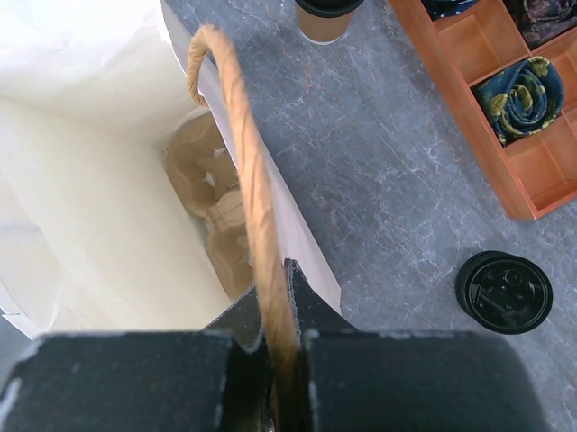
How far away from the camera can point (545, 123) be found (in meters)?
0.391

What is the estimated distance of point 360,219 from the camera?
45.0cm

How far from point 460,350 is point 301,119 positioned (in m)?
0.439

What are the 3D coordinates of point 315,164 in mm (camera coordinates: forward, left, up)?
(449, -36, 67)

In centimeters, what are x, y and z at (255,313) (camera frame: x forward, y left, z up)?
(8.8, 0.8, -2.4)

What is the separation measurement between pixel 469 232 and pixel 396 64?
0.237 m

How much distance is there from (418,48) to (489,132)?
141mm

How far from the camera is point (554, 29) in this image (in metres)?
0.395

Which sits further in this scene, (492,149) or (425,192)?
(425,192)

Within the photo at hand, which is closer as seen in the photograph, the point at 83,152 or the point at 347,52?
the point at 83,152

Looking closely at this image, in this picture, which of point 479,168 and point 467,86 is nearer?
point 467,86

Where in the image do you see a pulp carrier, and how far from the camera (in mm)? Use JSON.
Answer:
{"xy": [213, 202], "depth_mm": 395}

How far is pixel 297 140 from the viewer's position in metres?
0.449

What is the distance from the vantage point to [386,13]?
452 millimetres

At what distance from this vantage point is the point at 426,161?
0.451 m

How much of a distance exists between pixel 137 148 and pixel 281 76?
207 millimetres

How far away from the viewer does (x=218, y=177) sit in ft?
1.327

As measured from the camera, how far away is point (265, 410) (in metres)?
0.067
